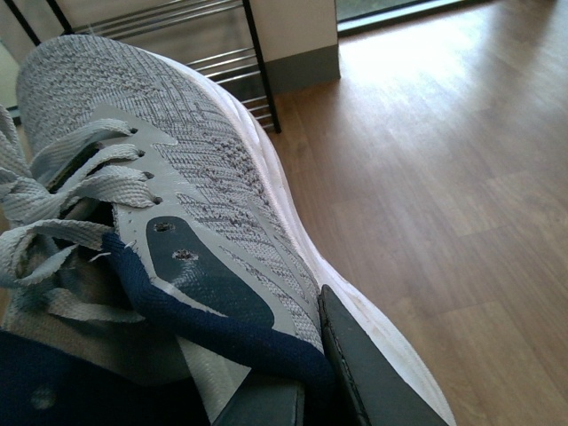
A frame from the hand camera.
Say how much deeper point (437, 224) sits than point (485, 297). Approx. 0.119 metres
Find the depth of point (364, 29). Approx. 1.545 metres
How far does the camera sit from point (377, 115)? Approx. 1.050 metres
How far does the camera sit from point (393, 251)? Approx. 0.705 metres
Estimate the camera's range to point (398, 114). Approx. 1.039 metres
Point (485, 297) from point (393, 251), distance? Approx. 0.177 metres
